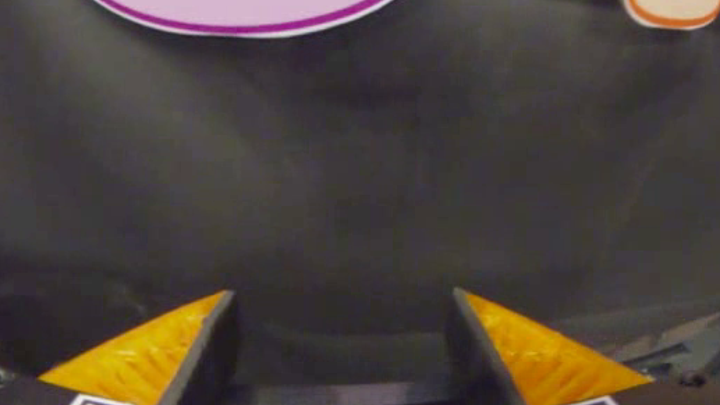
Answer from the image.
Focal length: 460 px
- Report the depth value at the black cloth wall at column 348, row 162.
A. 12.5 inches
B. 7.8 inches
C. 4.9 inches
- A
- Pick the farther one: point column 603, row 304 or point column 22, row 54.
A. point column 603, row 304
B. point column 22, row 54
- A
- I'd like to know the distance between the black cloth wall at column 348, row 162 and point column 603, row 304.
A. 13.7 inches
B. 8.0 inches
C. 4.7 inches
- A
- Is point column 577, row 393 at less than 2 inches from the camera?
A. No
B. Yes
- A
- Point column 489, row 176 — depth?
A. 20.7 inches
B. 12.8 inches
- B
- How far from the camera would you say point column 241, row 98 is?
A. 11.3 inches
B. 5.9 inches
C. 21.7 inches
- A
